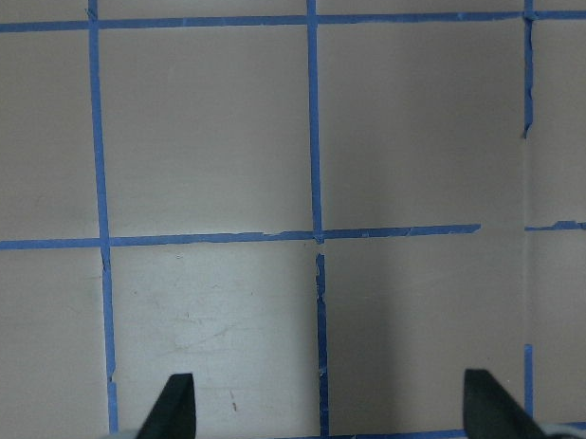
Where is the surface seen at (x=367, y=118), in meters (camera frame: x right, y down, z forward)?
(0.083, -0.113, 0.495)

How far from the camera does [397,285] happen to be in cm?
50.8

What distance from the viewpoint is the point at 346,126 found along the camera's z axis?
49.6 centimetres

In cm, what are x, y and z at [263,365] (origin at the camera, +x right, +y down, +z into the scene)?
(-3.4, 16.8, 51.0)

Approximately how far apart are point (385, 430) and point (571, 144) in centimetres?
39.5

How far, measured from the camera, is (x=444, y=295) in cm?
51.0

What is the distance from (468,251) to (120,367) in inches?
16.54

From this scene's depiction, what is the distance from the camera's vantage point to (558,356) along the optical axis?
0.52 metres

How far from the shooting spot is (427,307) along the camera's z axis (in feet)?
1.68

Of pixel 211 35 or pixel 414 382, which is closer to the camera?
pixel 211 35

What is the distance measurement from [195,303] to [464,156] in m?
0.35

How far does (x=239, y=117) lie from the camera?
49.2 centimetres

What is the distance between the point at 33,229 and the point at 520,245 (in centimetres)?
55.2

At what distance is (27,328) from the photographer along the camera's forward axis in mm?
501

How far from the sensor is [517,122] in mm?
499

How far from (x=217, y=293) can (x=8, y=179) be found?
0.26m

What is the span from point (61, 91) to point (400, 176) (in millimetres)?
386

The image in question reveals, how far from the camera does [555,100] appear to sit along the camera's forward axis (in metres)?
0.50

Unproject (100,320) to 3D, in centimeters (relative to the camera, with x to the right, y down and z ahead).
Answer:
(-21.7, 11.5, 50.3)
